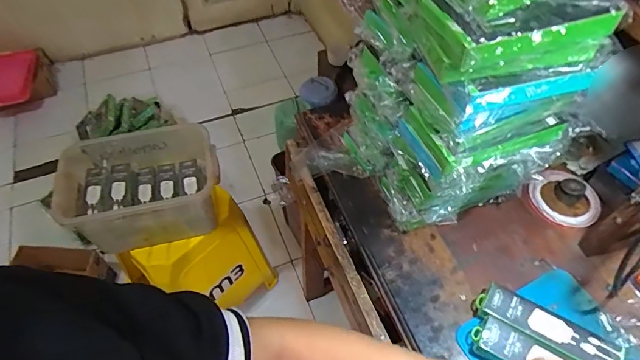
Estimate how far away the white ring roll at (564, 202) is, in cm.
65.6
